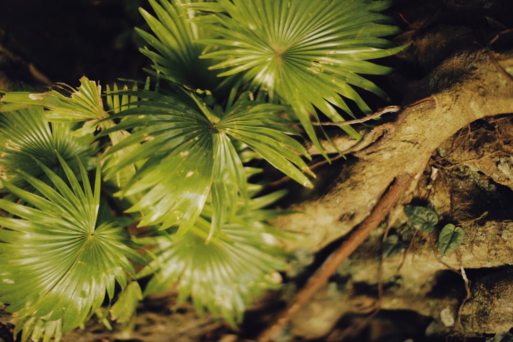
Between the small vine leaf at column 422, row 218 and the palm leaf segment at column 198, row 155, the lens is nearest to the palm leaf segment.
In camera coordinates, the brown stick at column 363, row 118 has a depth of 56.8 cm.
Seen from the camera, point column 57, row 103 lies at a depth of 53.7 cm.
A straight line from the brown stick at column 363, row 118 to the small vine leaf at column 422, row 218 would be 22.7 cm long.
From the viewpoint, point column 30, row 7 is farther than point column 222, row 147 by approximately 29.3 cm.
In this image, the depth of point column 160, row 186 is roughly 50.6 cm.
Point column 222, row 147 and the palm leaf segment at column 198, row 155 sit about 4.3 cm from each other.
